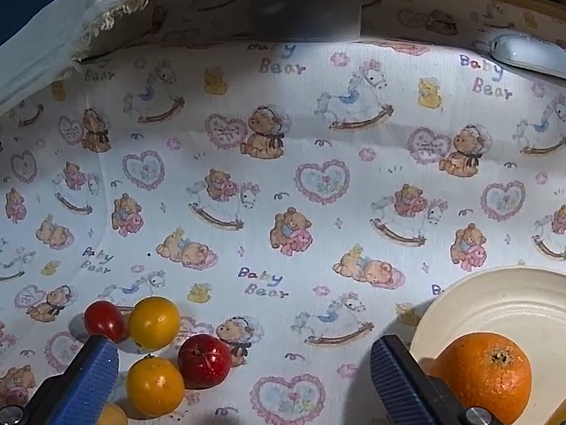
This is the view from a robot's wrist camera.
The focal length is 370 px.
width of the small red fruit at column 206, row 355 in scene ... 2.6 cm
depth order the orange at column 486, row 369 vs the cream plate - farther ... the cream plate
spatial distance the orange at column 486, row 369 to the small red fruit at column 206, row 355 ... 12.7 cm
